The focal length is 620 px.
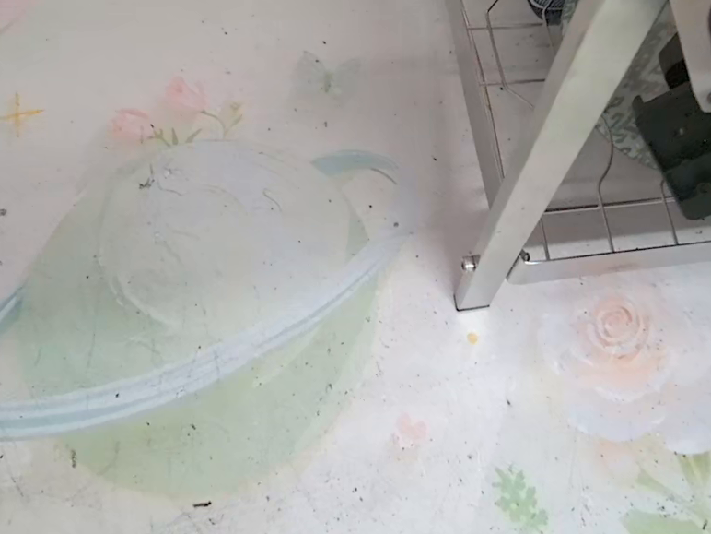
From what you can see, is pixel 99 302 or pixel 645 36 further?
pixel 99 302

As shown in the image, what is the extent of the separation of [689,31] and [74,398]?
0.33 meters

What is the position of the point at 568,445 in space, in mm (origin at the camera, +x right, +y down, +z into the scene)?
(118, 90, 336)

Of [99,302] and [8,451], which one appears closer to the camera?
[8,451]

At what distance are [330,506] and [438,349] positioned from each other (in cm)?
9.7

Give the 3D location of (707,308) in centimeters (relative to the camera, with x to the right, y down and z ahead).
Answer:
(21.5, 2.3, 36.0)

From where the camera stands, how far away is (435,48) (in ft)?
1.39

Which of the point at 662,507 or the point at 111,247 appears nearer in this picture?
the point at 662,507

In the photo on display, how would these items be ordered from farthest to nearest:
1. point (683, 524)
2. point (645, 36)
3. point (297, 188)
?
point (297, 188), point (683, 524), point (645, 36)

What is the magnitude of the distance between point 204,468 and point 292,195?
0.15 m

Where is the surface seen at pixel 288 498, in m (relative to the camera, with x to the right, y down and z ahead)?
(-0.032, 0.109, 0.329)

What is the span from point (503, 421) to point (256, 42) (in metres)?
0.28

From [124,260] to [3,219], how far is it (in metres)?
0.08

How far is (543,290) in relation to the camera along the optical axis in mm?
365

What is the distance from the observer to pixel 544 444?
33.6 centimetres

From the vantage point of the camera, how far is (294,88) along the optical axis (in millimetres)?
412

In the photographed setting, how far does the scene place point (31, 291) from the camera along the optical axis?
1.200 ft

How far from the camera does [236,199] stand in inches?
15.17

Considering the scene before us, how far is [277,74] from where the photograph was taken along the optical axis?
16.38 inches

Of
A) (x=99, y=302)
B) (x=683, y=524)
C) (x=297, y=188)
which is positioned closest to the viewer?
(x=683, y=524)

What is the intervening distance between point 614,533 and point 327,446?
0.514ft

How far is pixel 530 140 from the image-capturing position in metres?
0.21

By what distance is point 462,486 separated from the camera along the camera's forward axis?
329 millimetres
